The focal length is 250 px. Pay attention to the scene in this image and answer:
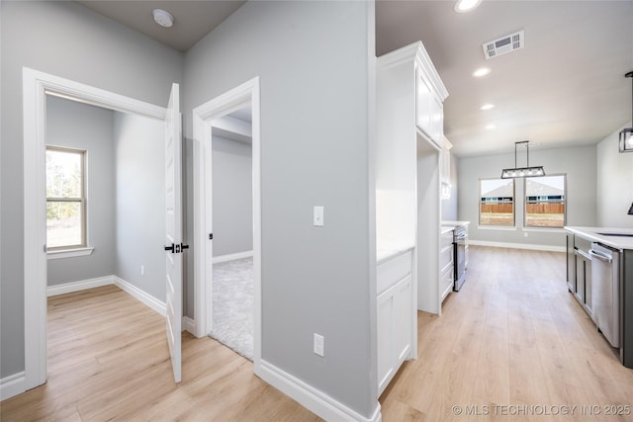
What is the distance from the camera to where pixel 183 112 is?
2.65 m

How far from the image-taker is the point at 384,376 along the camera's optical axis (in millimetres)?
1672

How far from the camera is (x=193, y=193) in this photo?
8.16ft

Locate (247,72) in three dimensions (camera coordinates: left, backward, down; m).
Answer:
(0.54, -1.99, -1.09)

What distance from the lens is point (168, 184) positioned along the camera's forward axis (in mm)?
2240

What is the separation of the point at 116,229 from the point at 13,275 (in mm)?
2582

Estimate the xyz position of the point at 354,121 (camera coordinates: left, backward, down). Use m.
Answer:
(-0.21, -1.41, -0.50)

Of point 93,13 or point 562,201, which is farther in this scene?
point 562,201

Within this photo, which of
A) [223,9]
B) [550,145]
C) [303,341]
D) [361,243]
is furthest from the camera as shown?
[550,145]

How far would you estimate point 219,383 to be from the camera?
5.93 feet

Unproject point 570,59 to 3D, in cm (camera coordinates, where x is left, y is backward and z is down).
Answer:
(-273, -273, -163)

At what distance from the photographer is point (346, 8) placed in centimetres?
141

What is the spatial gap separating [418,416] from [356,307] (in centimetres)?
82

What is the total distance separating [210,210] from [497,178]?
8410mm

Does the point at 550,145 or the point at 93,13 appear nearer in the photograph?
the point at 93,13

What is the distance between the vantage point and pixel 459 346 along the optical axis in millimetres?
2312

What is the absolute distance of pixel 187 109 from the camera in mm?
2611

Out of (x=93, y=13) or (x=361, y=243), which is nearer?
(x=361, y=243)

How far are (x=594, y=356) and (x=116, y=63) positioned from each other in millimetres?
4825

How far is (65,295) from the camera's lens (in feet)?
11.5

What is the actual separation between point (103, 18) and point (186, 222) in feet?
6.11

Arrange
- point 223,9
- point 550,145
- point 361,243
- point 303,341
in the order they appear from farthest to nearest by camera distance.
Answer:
point 550,145, point 223,9, point 303,341, point 361,243

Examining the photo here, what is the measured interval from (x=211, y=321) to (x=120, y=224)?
102 inches
